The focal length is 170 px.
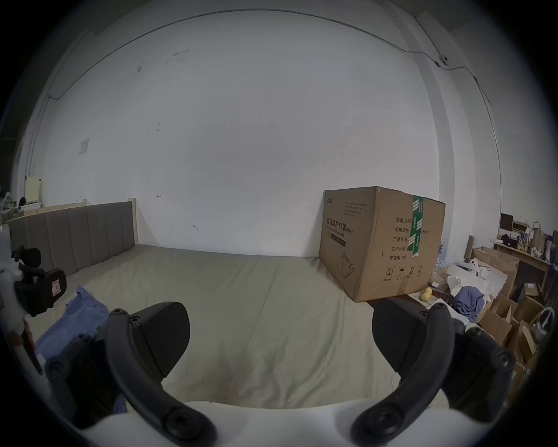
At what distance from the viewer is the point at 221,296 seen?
0.613 m

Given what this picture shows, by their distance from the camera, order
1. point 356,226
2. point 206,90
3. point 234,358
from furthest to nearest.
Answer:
1. point 206,90
2. point 356,226
3. point 234,358

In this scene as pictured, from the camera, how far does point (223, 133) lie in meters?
1.035

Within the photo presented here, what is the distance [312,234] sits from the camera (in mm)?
1207

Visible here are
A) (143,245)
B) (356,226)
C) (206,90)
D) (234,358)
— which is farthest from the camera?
(143,245)

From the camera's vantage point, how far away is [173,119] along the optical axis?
967mm

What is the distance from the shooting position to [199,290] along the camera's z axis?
627mm

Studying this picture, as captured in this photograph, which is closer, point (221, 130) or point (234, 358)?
point (234, 358)

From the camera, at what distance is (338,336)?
42.1cm

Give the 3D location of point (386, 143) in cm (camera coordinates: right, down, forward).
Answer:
(93.9, -69.8, 112.6)

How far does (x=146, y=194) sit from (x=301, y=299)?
134.0 centimetres

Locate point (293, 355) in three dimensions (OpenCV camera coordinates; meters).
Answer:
(0.041, 0.355, 0.354)

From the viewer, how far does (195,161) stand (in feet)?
3.443

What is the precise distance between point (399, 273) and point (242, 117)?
135.8 centimetres

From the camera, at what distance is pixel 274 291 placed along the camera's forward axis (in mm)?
695

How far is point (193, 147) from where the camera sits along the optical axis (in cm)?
103.0

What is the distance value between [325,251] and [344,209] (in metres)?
0.367

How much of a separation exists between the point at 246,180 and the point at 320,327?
97.6cm

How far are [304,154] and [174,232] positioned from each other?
1128 millimetres

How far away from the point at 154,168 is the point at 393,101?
222.4 centimetres

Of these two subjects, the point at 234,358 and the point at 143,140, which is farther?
the point at 143,140

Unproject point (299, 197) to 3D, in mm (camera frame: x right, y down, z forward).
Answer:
(145, -187, 1156)
